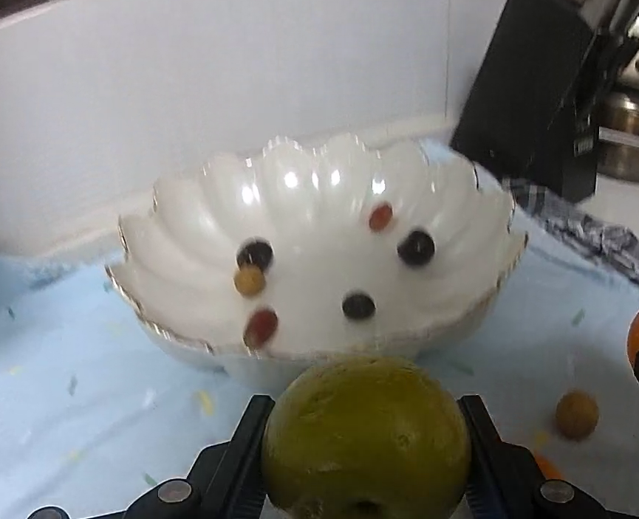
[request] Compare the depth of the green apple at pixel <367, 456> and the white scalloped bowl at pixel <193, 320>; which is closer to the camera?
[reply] the green apple
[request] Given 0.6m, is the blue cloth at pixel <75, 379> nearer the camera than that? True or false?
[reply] true
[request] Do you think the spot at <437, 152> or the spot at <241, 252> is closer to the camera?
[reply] the spot at <241, 252>
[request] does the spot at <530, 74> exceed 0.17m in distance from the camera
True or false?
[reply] true
